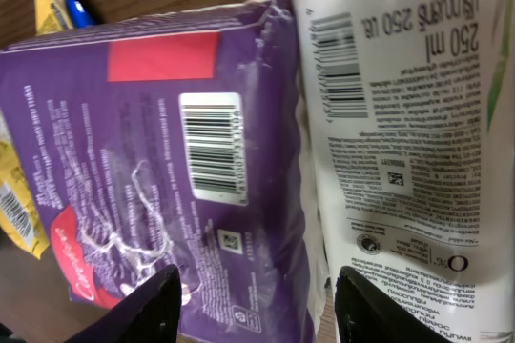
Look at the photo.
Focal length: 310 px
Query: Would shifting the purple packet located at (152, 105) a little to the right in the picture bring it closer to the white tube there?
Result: Yes
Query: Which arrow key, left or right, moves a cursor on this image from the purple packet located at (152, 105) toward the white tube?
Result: Right
